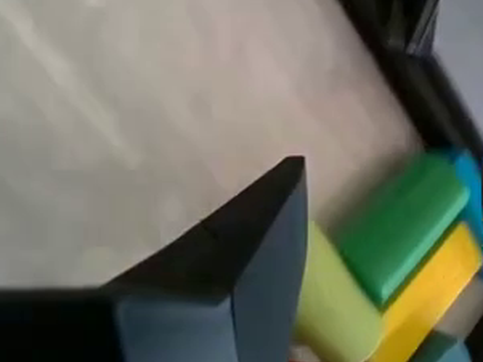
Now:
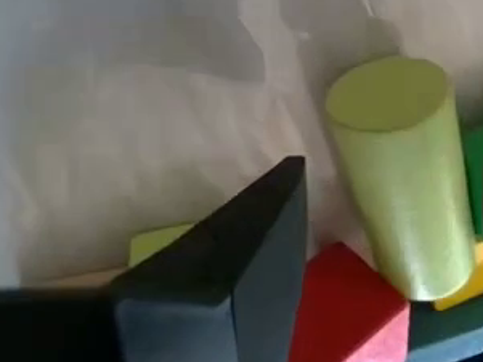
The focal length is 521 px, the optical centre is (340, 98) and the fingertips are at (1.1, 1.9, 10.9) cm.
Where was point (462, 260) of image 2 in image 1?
[375, 331]
